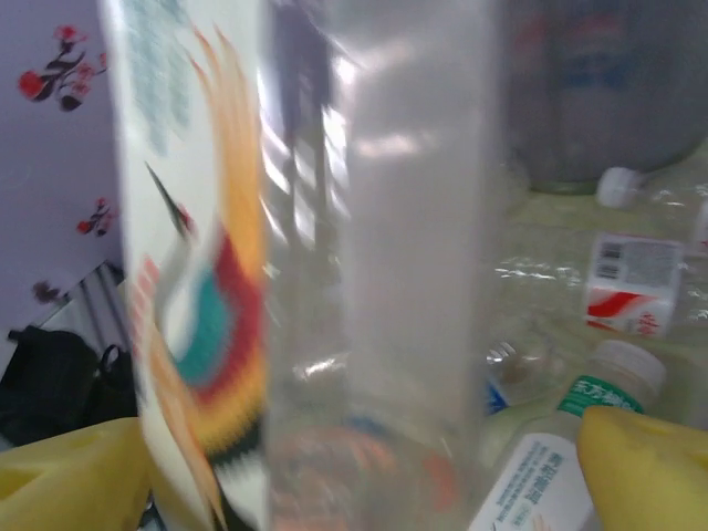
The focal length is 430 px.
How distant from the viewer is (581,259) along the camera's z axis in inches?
11.48

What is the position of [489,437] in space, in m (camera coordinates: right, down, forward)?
(0.095, 0.122, 0.306)

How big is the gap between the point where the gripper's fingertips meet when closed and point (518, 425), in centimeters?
25.0

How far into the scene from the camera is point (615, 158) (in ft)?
1.149

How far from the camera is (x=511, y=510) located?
0.222 metres

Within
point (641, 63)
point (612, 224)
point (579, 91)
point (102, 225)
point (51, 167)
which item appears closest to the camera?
point (641, 63)

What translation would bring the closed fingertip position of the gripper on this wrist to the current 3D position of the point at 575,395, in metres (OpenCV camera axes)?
(0.131, 0.042, 0.166)

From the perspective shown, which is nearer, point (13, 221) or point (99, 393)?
point (99, 393)

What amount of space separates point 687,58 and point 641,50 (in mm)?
35

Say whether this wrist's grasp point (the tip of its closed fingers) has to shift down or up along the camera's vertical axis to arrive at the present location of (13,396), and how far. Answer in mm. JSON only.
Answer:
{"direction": "down", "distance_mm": 61}

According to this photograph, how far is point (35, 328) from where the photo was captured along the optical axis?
35.2 centimetres

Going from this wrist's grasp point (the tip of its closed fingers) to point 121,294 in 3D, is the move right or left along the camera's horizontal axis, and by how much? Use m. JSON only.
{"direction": "left", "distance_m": 0.327}

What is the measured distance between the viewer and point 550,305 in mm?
328

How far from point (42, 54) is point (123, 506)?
60.9 cm

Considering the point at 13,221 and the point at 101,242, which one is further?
the point at 101,242

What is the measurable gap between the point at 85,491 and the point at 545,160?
15.51 inches

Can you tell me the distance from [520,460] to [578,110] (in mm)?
252

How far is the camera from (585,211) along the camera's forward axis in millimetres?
383

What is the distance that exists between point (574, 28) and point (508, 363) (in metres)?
0.236

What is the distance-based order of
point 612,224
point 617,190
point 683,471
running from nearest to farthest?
point 683,471, point 617,190, point 612,224

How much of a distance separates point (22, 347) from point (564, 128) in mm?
463

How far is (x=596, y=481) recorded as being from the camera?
0.087 metres

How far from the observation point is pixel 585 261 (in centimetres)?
28.9

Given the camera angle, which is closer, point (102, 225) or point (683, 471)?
point (683, 471)

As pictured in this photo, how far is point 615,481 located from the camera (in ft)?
0.265

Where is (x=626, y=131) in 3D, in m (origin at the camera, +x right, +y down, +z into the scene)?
(0.206, -0.103, 0.326)

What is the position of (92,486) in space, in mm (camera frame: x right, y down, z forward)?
(-46, 38, 74)
